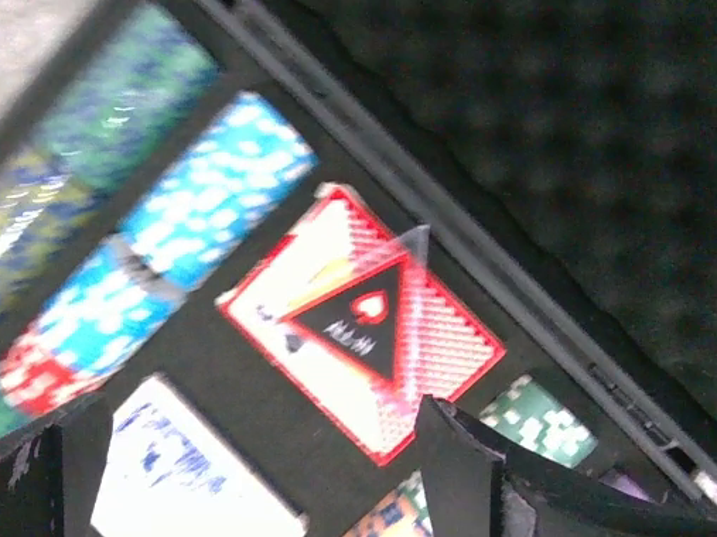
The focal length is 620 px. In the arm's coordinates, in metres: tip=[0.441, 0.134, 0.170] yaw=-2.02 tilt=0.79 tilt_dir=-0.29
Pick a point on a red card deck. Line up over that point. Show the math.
Red card deck: pixel (364, 324)
Where the gripper would land: (310, 356)
Offset right in the image ≈ 0.021 m
Offset up in the image ≈ 0.014 m
Image right, in the arm's axes = (cos(yaw), sin(yaw)) = (cos(-2.02), sin(-2.02)) = (-0.434, -0.901)
Image up, in the arm's axes = (-sin(yaw), cos(yaw)) = (0.901, -0.434)
Move = offset right * image right + offset up * image up = 0.021 * (-0.434, -0.901) + 0.014 * (0.901, -0.434) = (0.003, -0.025) m
New position = tip + move = (0.441, 0.134) + (0.003, -0.025) = (0.444, 0.109) m
Distance to move = sqrt(0.003^2 + (-0.025)^2) = 0.025 m
Lined up to begin with (within 0.02 m)? 0.025 >= 0.02, so no
